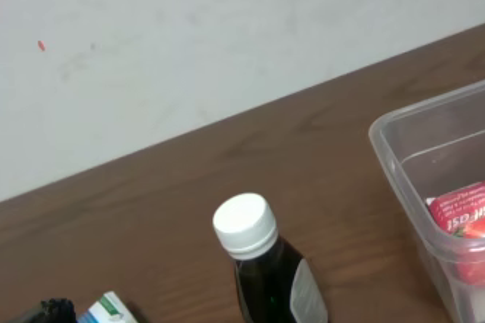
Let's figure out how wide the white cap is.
2.9 centimeters
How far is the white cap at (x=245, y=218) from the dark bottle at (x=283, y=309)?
5.6 centimeters
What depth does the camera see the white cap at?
23.7 centimeters
